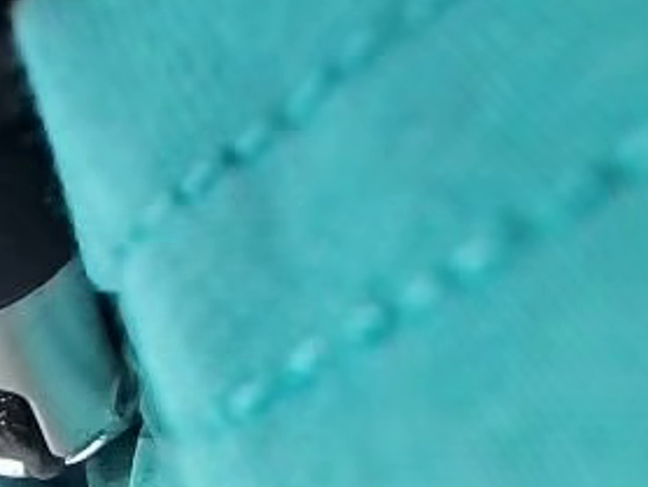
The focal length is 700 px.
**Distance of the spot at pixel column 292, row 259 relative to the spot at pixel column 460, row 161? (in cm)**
1.1 cm.

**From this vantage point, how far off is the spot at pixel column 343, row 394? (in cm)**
4.5 cm.

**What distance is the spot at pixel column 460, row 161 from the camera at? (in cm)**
4.1 cm.

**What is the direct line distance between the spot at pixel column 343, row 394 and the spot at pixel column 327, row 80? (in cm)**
1.9 cm.

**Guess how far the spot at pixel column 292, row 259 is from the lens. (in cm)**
4.3 cm.

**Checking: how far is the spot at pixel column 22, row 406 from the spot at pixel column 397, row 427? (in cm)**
3.4 cm.

